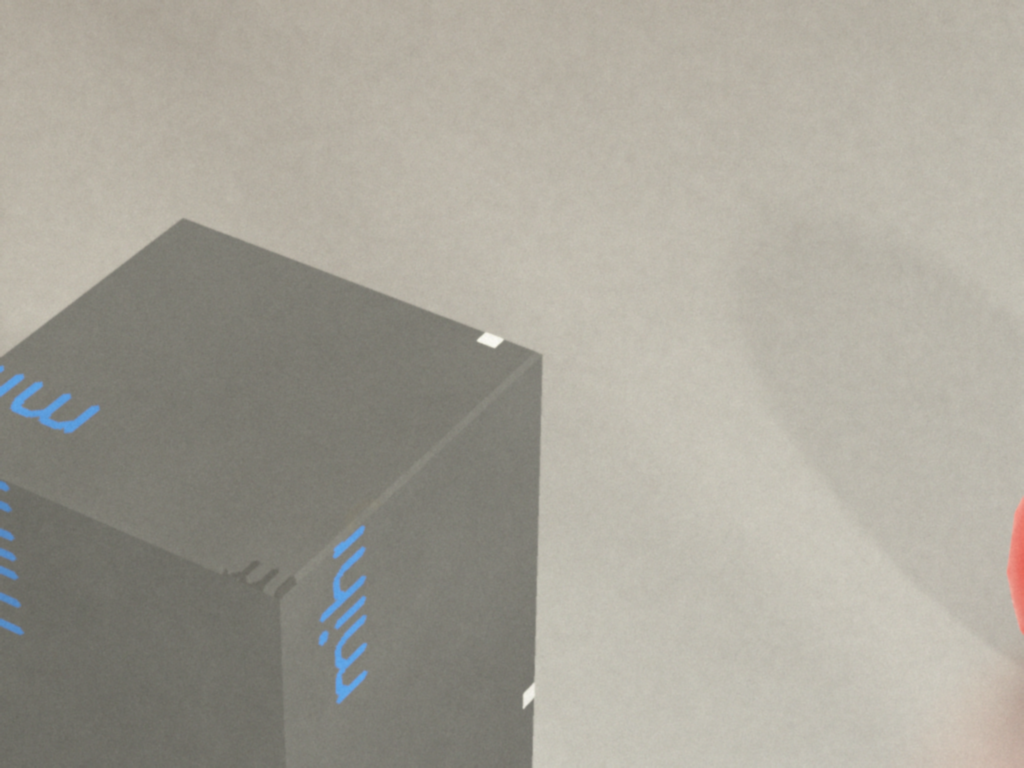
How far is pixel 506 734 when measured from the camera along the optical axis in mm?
535

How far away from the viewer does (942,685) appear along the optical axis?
733 mm

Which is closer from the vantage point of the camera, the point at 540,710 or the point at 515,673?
the point at 515,673

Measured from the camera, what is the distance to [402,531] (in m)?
0.48

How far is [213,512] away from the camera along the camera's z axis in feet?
1.53

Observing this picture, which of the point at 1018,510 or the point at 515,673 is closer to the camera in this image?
the point at 515,673

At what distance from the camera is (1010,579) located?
0.71 m

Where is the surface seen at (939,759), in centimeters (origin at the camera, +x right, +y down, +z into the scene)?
(9.4, 8.2, 71.3)

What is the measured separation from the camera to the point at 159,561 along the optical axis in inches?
18.17

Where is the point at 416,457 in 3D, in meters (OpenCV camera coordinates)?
(-0.014, 0.011, 0.476)

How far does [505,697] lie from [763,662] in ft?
0.71

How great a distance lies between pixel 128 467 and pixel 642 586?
0.986 ft

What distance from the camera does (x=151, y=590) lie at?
18.34 inches

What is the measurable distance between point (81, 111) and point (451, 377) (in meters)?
0.45

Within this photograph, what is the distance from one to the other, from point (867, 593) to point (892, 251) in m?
0.14

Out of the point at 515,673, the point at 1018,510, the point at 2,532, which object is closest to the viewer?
the point at 2,532

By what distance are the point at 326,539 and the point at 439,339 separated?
0.05 m

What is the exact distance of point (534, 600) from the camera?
527mm

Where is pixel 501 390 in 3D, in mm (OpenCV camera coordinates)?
(-2, 1, 491)

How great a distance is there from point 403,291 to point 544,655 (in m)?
0.15

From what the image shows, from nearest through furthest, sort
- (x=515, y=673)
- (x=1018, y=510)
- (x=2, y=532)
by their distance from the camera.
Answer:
(x=2, y=532), (x=515, y=673), (x=1018, y=510)

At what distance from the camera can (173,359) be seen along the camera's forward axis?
495 millimetres
